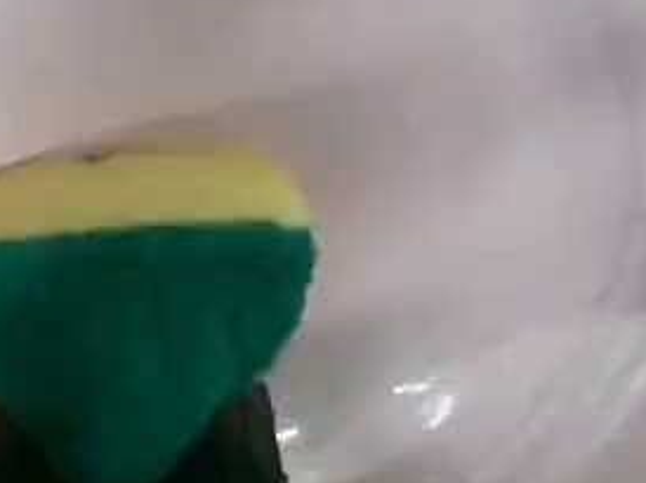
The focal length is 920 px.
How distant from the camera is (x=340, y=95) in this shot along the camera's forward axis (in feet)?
0.497

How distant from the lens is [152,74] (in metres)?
0.143

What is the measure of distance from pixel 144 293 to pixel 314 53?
48 mm

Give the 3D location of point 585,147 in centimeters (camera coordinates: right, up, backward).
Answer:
(4.4, 1.6, -16.2)

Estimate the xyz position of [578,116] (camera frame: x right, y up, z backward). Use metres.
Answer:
(0.042, 0.021, -0.159)

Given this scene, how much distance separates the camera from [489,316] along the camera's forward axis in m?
0.177

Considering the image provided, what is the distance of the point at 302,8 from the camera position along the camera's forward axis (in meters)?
0.143

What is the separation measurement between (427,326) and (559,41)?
57 mm

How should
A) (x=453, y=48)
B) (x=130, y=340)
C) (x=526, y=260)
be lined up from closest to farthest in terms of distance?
(x=130, y=340)
(x=453, y=48)
(x=526, y=260)

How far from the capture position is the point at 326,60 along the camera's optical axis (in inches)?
5.82

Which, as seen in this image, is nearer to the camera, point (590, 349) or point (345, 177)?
point (345, 177)

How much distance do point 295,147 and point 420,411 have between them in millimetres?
61

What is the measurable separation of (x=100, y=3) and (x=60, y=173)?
27 mm

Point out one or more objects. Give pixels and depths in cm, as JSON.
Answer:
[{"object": "sponge", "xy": [93, 307], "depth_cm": 12.8}, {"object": "plate", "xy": [484, 36], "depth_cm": 15.0}]

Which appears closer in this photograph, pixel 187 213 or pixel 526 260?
pixel 187 213

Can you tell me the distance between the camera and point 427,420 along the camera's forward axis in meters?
0.185

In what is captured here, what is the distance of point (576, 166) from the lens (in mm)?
163

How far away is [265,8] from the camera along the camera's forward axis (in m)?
0.141
